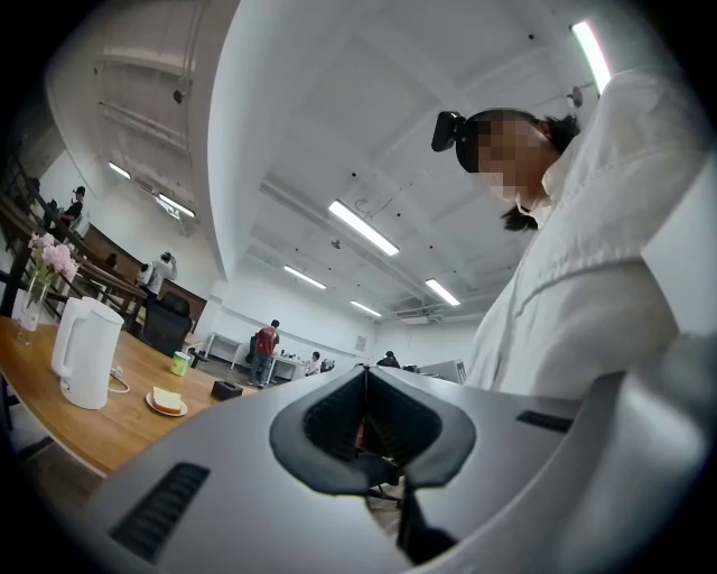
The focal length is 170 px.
### Which is the far one, point x=401, y=344 or point x=457, y=238?
point x=401, y=344

### depth from camera for point x=352, y=335
6.14 m

### What's the spatial distance between point x=310, y=339 and point x=279, y=146?
5.11 m

### Which is nearest the camera out of point x=459, y=257 and point x=482, y=222?
point x=482, y=222

### Could you estimate how far point x=279, y=146 is from the camera?
2.05 m

### In the actual world, point x=457, y=238 is how far from point x=352, y=335?
4.77 m

### Quick one: depth of point x=310, y=339?
5.28 m

### Can you measure point x=482, y=222 to point x=459, y=257?
1.01 m

